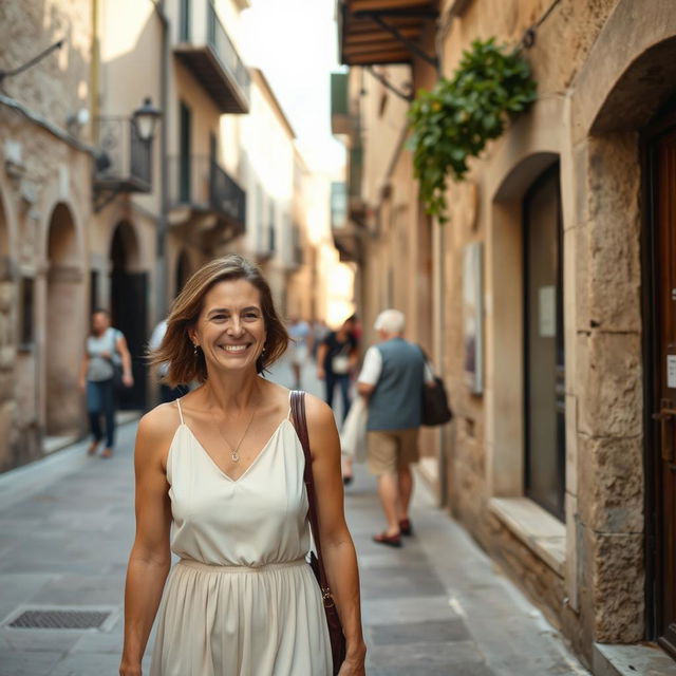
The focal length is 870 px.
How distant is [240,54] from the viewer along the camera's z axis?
81.3 feet

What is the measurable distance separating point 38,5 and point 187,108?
28.9 feet

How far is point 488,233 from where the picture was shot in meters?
5.96

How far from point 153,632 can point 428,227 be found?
698cm

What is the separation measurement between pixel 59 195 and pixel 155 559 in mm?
9375

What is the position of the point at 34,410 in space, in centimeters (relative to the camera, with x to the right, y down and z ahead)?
(-345, 82, 993)

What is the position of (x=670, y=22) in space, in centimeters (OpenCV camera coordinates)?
(110, -105, 289)

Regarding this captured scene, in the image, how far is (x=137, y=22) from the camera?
581 inches

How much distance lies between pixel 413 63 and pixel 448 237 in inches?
156

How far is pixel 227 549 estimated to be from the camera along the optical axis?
2.12 metres

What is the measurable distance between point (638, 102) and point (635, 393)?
1.21 meters

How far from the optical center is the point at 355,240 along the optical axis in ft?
81.8

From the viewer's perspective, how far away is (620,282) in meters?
3.72

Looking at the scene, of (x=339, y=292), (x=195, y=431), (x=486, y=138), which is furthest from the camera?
(x=339, y=292)

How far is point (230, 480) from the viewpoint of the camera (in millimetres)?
2145

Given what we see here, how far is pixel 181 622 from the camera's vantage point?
2.13 meters

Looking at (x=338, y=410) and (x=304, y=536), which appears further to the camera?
(x=338, y=410)

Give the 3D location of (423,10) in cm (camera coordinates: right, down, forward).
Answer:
(85, -329, 877)

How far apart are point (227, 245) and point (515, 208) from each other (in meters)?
19.7

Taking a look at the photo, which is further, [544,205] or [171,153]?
[171,153]

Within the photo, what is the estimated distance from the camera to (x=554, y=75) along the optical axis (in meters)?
4.47

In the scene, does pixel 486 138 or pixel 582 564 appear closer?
pixel 582 564

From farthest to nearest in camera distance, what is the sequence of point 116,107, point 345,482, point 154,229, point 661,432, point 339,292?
point 339,292 → point 154,229 → point 116,107 → point 345,482 → point 661,432
